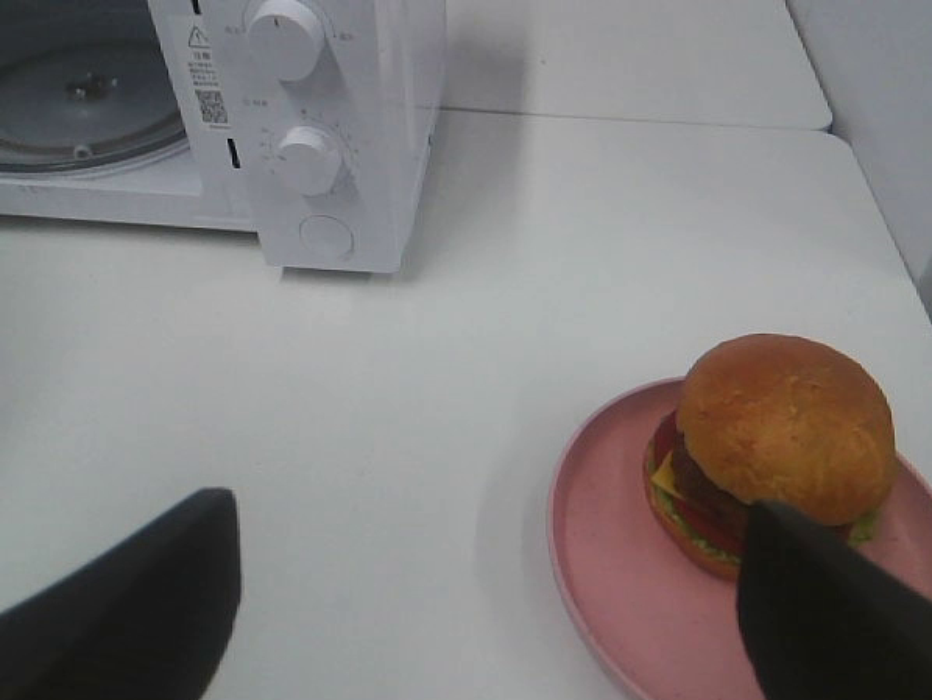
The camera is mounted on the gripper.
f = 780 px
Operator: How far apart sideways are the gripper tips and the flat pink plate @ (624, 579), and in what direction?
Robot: 6.6 centimetres to the right
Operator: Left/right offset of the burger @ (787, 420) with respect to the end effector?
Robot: 13.0 centimetres to the right
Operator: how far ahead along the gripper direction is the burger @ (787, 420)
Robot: About 20.4 centimetres
